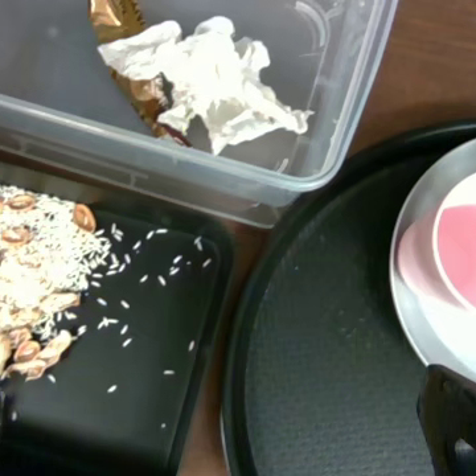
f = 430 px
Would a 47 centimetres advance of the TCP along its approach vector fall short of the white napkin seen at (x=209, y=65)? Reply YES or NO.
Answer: NO
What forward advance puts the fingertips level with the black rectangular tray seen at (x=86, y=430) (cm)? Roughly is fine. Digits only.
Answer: 13
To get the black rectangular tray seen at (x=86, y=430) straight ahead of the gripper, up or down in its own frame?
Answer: down
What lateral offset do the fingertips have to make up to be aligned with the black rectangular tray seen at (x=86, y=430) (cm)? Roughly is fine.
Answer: left: 8
